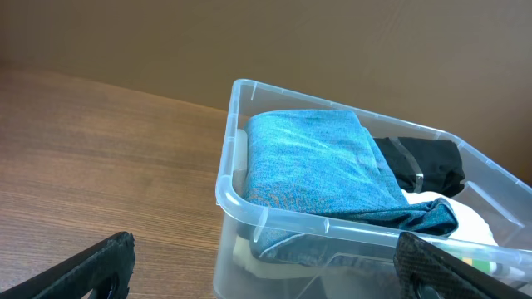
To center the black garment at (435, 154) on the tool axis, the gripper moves 247 mm right and 106 mm down.
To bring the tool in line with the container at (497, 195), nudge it right.
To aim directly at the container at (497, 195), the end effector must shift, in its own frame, down.
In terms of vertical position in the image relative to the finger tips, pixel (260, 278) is further down.
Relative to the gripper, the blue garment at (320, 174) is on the right.
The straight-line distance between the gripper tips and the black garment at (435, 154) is 389 mm.
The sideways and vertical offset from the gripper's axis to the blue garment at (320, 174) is 52 mm right and 63 mm down.
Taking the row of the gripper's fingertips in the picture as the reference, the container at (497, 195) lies above it.
